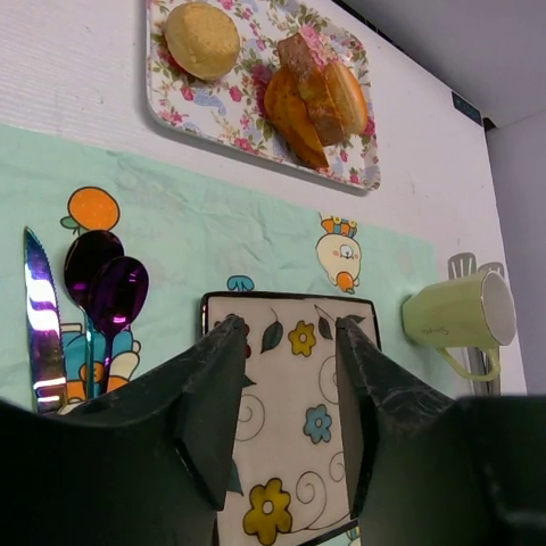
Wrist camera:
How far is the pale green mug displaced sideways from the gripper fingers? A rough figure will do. Roughly 7 inches right.
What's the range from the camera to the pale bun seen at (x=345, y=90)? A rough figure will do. It's roughly 16 inches from the lens.
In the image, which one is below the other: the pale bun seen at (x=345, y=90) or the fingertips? The fingertips appear below the pale bun seen at (x=345, y=90) in the image.
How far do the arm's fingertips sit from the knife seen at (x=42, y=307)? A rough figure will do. I estimate 8 inches.
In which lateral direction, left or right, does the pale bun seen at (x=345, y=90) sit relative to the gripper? Going by the photo, right.
